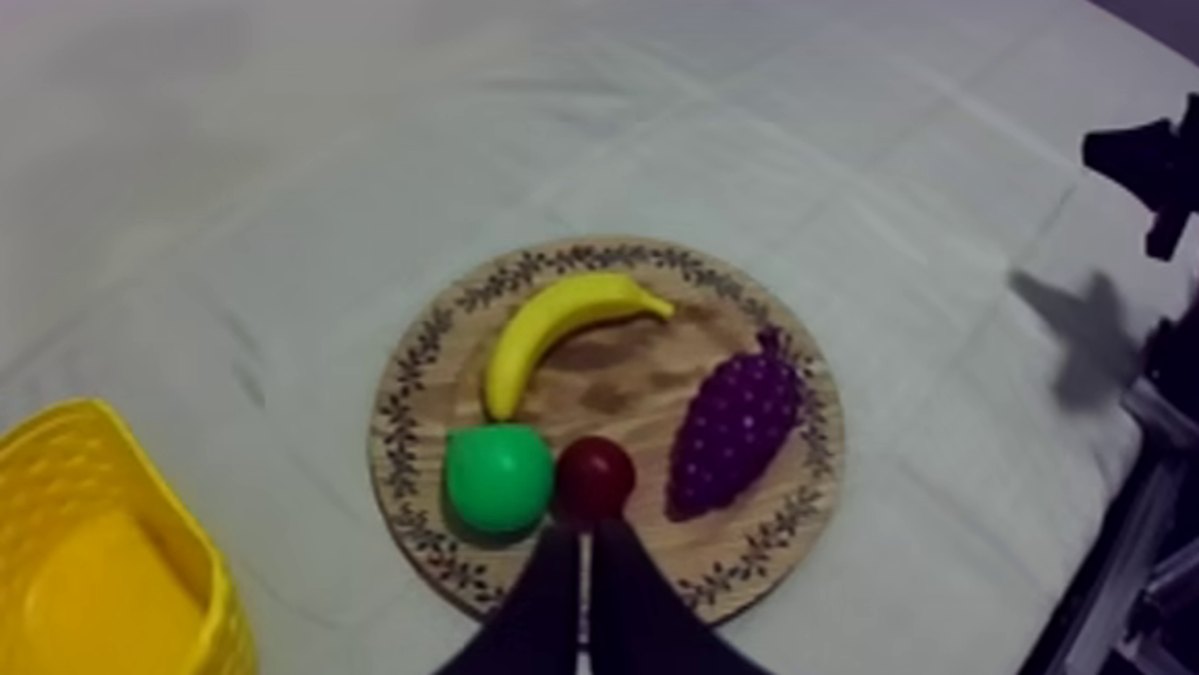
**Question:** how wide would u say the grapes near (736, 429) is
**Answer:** 0.064 meters

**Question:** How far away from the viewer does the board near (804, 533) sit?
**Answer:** 0.491 meters

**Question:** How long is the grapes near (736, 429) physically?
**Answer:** 0.127 meters

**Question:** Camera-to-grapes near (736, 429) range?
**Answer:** 0.494 meters

